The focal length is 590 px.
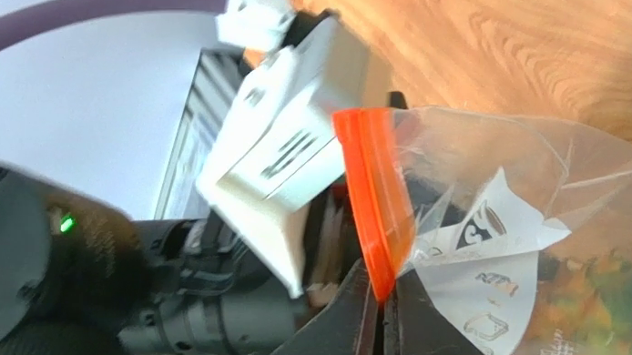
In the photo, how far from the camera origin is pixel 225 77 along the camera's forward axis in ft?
2.06

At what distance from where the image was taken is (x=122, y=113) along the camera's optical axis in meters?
0.66

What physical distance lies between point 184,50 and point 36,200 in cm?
49.7

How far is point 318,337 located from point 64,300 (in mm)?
105

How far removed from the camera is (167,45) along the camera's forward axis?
62.4 cm

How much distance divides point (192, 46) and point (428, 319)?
1.930ft

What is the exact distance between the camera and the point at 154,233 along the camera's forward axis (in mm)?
232

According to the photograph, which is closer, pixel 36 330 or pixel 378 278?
pixel 378 278

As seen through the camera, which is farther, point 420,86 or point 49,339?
point 420,86

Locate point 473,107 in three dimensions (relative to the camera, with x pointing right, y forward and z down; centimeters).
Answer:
(10.4, 38.1, -4.6)

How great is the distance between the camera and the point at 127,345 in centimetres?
21.3

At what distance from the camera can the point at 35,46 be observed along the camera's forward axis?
0.56m

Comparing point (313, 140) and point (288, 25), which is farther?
point (288, 25)

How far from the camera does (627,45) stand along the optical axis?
0.30 m

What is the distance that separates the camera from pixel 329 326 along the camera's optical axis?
0.314 ft

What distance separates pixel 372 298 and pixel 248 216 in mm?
73

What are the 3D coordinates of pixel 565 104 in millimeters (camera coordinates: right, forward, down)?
(146, 329, -43)

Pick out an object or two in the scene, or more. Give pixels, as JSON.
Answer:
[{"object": "zip strip", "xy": [378, 201]}]
